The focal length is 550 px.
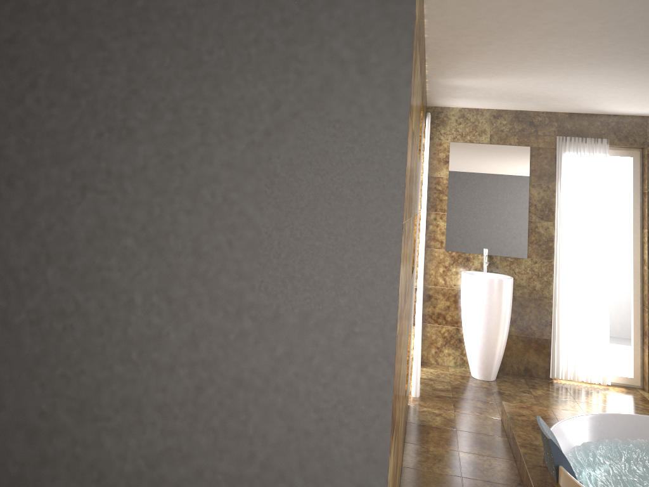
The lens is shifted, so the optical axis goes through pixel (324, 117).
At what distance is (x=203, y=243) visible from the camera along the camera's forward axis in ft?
6.21

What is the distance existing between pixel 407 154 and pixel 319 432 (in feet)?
3.02

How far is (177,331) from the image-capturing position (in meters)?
1.86

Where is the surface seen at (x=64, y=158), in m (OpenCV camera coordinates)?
(-0.97, 0.15, 2.04)

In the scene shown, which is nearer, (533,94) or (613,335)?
(533,94)

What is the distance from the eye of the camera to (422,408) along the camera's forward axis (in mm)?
4077

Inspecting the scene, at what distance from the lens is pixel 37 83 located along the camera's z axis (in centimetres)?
212

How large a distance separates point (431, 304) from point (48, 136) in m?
4.24

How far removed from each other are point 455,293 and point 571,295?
1.05m

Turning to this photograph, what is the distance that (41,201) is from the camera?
80.1 inches

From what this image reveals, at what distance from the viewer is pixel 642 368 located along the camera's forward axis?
502 centimetres

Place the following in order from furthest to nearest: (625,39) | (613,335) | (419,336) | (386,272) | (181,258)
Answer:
(613,335) → (419,336) → (625,39) → (181,258) → (386,272)

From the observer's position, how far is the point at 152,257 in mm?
1918

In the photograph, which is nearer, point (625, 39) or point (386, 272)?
point (386, 272)

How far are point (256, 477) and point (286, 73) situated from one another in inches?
51.7

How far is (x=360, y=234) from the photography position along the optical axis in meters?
1.80

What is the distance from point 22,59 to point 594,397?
16.4 feet

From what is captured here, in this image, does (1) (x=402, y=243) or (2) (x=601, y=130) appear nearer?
(1) (x=402, y=243)

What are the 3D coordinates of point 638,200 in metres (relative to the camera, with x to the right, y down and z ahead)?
(3.00, 0.79, 5.22)

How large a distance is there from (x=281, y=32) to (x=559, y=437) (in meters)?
3.08

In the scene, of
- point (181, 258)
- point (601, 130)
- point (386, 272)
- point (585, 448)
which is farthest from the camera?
point (601, 130)

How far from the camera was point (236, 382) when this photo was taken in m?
1.80

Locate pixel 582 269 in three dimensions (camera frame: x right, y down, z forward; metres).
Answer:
(2.41, 1.41, 5.10)
